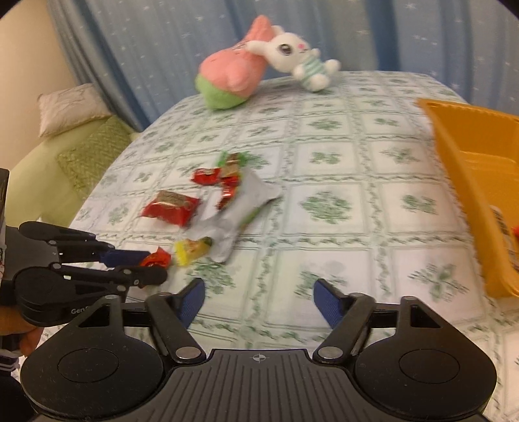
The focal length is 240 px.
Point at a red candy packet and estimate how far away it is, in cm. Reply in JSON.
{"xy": [175, 208], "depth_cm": 25.4}
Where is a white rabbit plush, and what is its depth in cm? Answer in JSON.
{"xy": [287, 53], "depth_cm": 39.1}
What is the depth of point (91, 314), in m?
0.067
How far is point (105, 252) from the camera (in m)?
0.200
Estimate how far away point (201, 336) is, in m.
0.175
